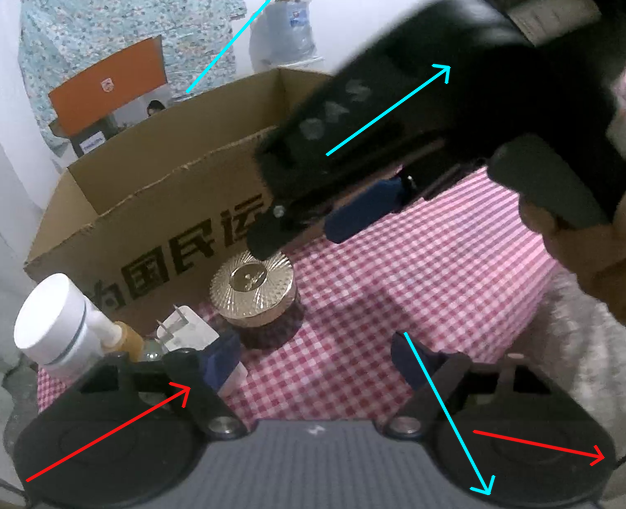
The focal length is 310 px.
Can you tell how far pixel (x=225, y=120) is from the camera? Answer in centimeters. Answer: approximately 36.6 cm
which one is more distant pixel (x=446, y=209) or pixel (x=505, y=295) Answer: pixel (x=446, y=209)
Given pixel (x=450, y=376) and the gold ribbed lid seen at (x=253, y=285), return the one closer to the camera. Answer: pixel (x=450, y=376)
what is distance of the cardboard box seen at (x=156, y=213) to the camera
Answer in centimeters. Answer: approximately 17.3 cm
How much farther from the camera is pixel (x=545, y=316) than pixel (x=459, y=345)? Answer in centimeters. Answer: approximately 2.9 cm
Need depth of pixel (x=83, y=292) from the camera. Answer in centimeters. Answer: approximately 16.9 cm
